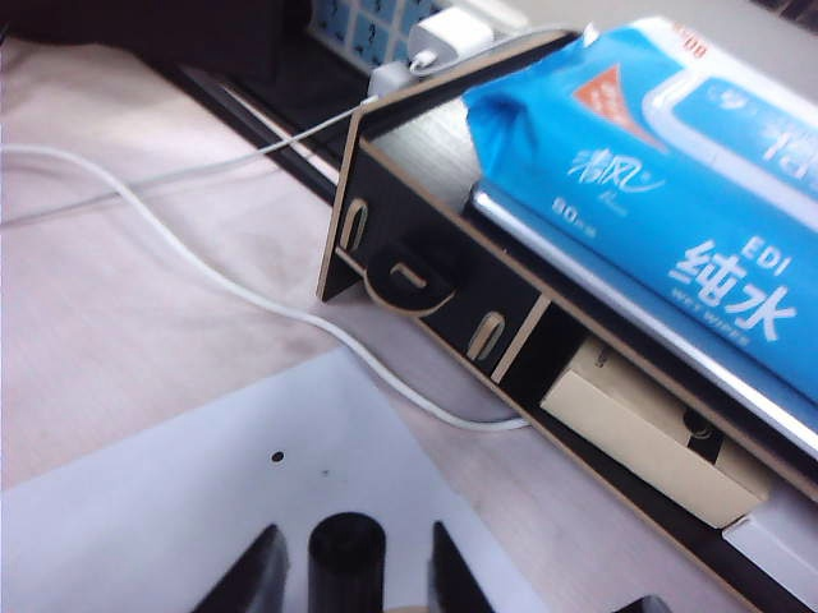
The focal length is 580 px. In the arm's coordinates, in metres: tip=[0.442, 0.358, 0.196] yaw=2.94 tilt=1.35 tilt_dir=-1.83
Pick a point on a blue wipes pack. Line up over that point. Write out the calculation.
Blue wipes pack: pixel (690, 193)
Going straight down, the gripper lands at: (342, 571)
Error right in the picture: about 0.092 m
Error up in the picture: about 0.117 m
Picture right, in the arm's axes = (cos(yaw), sin(yaw)) = (cos(2.94), sin(2.94)) = (-0.980, 0.200)
Picture up, in the arm's axes = (-sin(yaw), cos(yaw)) = (-0.200, -0.980)
Move = error right * picture right + error up * picture up = 0.092 * (-0.980, 0.200) + 0.117 * (-0.200, -0.980) = (-0.114, -0.096) m
New position = tip + move = (0.442, 0.358) + (-0.114, -0.096) = (0.328, 0.262) m
Length of the move = sqrt((-0.114)^2 + (-0.096)^2) = 0.149 m
Lined up before the move (within 0.02 m)? 0.149 >= 0.02, so no
